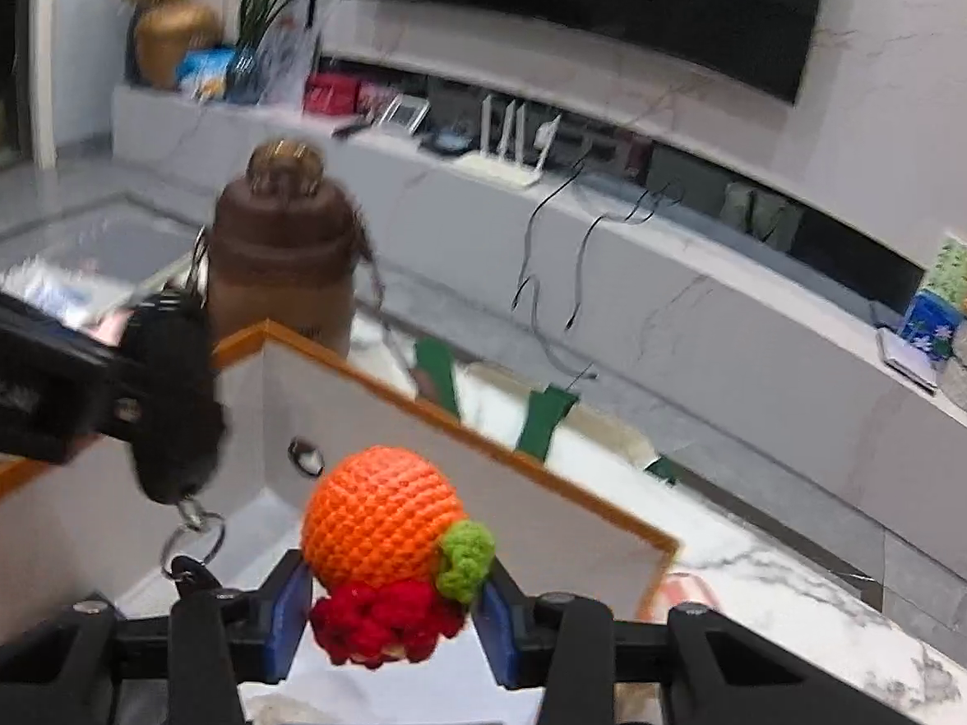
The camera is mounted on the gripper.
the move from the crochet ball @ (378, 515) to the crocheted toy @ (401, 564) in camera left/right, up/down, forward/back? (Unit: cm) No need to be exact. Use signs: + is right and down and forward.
[+0, +1, +0]

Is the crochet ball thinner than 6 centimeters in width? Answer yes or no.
Yes

